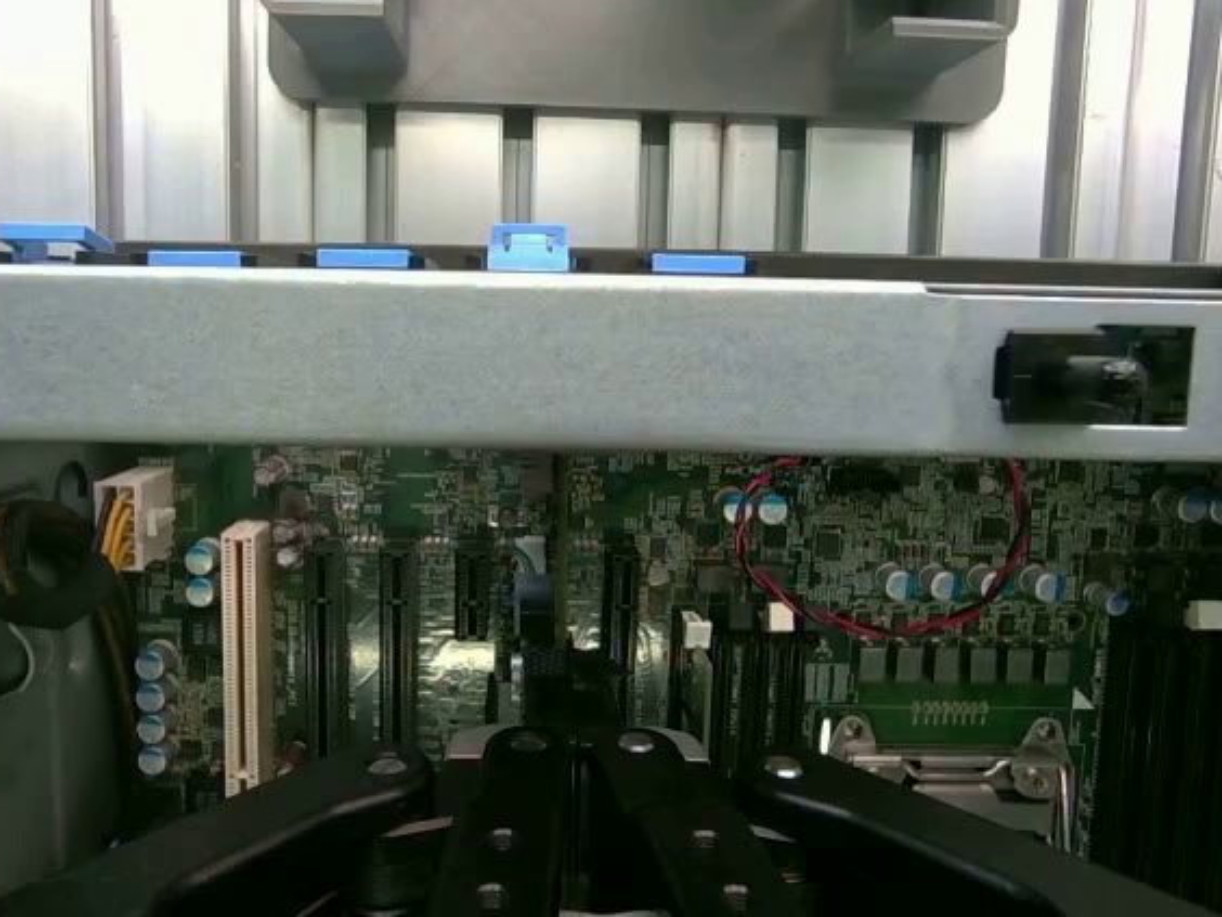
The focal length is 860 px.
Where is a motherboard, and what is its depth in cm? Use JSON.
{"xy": [410, 560], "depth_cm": 23.5}
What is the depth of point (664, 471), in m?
0.235
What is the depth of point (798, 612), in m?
0.219
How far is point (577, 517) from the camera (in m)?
0.236
